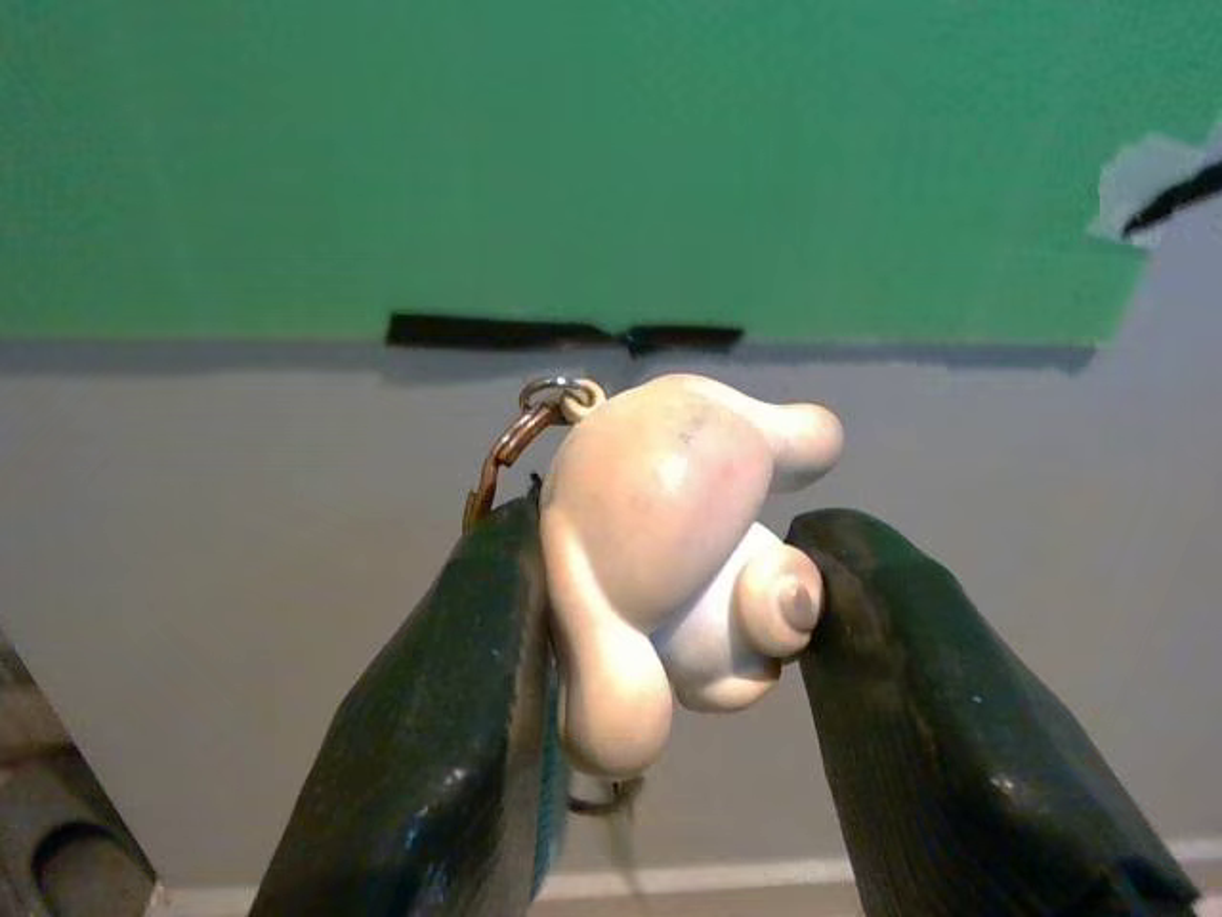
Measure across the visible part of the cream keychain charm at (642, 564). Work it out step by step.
Actual span ~ 4.4 cm
Edges: (613, 776), (668, 376)
Apparent span = sqrt((668 - 613)**2 + (776 - 376)**2) = 404 px
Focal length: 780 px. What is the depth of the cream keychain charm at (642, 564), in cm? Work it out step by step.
Distance from the camera = focal length * actual span / apparent span = 780 * 4.4 / 404 = 8.5 cm
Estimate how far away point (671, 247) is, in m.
0.341
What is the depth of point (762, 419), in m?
0.094
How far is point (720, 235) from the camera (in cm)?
34.0
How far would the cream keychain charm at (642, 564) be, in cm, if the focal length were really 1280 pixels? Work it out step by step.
Distance from the camera = focal length * actual span / apparent span = 1280 * 4.4 / 404 = 13.9 cm
